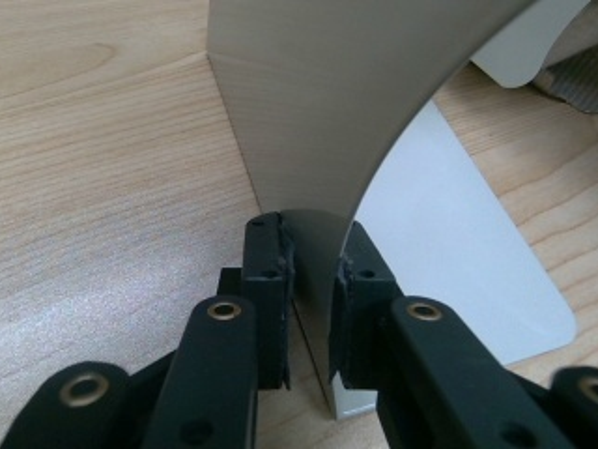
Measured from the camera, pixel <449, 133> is 16cm away.
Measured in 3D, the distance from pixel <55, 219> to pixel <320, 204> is 8cm.
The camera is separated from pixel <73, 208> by 11cm.
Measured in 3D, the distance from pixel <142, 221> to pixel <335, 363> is 7cm.
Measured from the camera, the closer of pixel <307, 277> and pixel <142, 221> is pixel <307, 277>.
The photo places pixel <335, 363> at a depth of 8cm.
